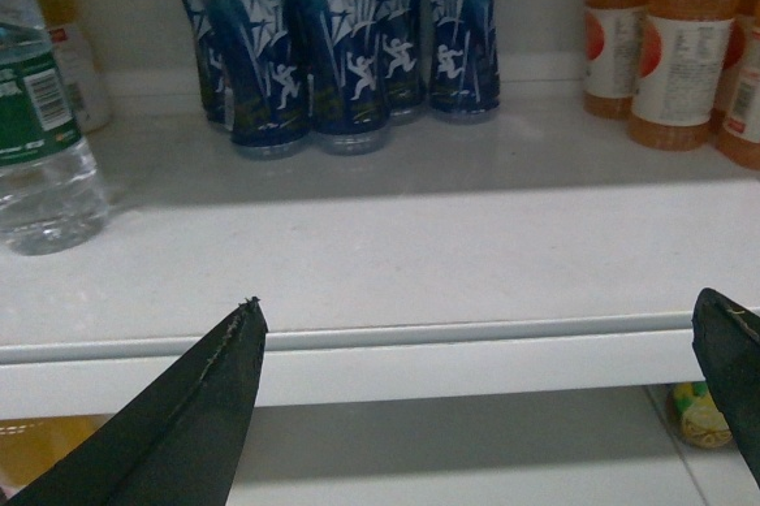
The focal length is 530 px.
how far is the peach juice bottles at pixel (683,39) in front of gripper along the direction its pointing about 12.6 inches
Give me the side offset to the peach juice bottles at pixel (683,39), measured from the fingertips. 7.1 inches to the right
